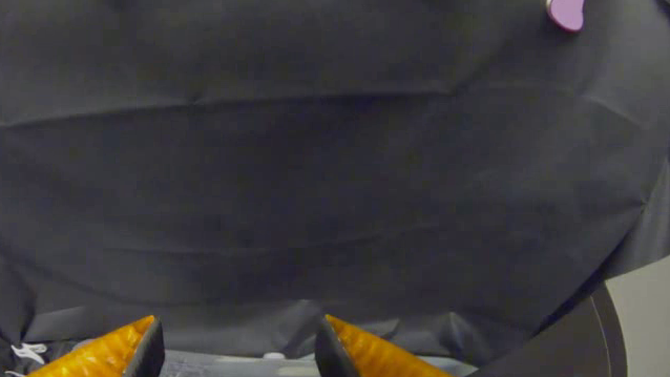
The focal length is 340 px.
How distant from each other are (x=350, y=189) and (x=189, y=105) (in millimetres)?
218

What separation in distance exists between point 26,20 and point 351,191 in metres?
0.435

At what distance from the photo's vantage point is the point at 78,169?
323 millimetres

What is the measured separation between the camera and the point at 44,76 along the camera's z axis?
0.233 meters

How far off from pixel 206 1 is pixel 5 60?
23.7cm

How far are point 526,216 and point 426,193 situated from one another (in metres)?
0.247

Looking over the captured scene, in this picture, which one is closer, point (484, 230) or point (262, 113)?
point (262, 113)

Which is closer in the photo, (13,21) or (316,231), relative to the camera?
(13,21)

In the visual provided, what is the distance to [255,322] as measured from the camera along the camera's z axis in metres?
0.541

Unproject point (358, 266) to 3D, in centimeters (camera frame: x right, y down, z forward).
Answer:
(4.1, 13.8, 52.0)

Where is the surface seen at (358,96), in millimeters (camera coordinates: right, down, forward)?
(28, -107, 336)

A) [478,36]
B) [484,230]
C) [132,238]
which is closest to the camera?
[478,36]

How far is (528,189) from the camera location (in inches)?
19.46

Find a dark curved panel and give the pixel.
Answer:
[564,374]

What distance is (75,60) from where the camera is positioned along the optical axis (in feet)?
0.769

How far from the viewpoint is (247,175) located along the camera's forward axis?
37.6 centimetres

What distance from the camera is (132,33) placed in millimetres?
235

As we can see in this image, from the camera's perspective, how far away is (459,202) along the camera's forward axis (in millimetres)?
474
